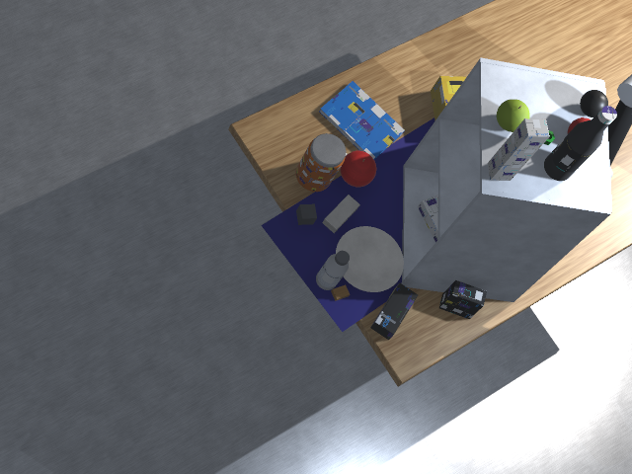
Query: Which is closer to where the photo was taken from, the spot at pixel x=391, y=39 or the box seen at x=462, y=299?
Result: the box seen at x=462, y=299
Query: How far does the block seen at x=341, y=213 lie from the point of view of this shot? No need to be exact.
Result: 3.1m
Query: Checking: how far is the block seen at x=341, y=213 from the box seen at x=462, y=299? No need to be exact.
Result: 0.3m
Query: Calculate the distance from the spot at pixel x=451, y=321 to the bottle seen at x=333, y=271. No need to be exact.
Result: 0.3m
Query: Let me know the depth of the spot at pixel x=182, y=231. No need to be exact.
Result: 3.8m
Query: How far away does the spot at pixel x=451, y=321 sit from the point where this was shot? No need to be exact.
Result: 3.1m
